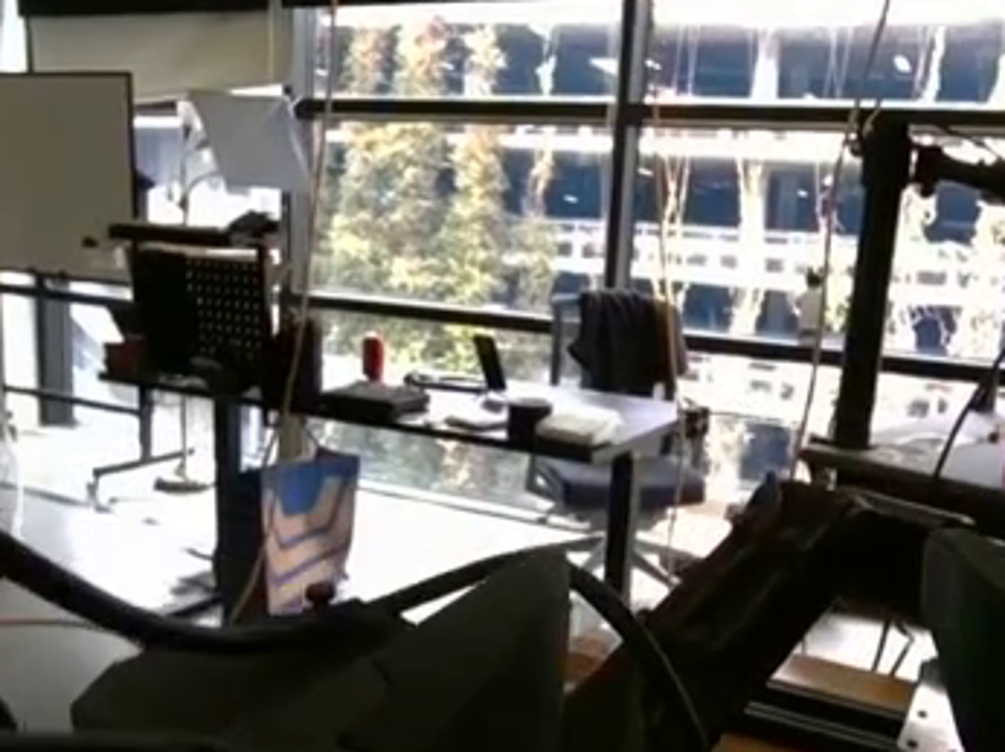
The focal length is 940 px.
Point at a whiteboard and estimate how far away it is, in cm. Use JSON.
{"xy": [36, 129], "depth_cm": 347.8}
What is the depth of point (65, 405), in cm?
459.9
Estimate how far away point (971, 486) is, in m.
1.040
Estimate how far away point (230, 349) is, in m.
2.444
